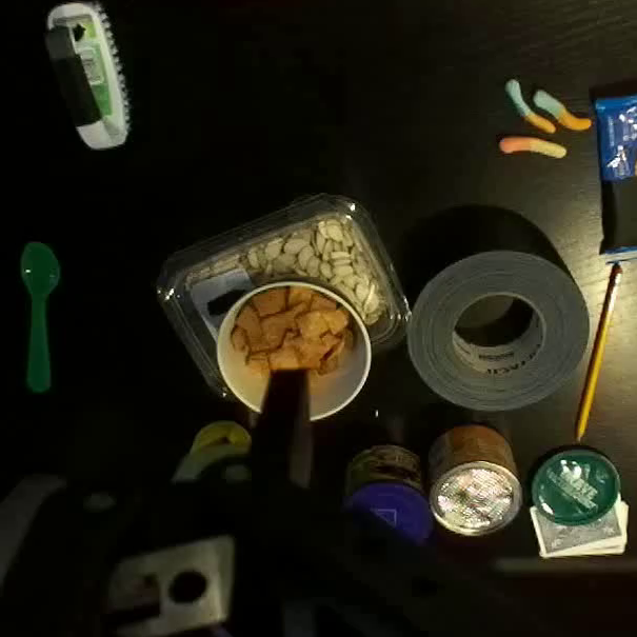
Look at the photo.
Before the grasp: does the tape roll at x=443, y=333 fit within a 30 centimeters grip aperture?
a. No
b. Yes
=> b
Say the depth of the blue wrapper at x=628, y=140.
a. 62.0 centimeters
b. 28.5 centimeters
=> a
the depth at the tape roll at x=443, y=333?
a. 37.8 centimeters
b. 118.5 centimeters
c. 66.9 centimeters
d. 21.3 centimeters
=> c
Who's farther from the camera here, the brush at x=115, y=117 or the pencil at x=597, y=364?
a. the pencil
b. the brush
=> a
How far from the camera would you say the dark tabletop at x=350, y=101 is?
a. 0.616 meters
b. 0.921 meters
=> a
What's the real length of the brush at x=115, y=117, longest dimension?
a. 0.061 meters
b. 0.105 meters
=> b
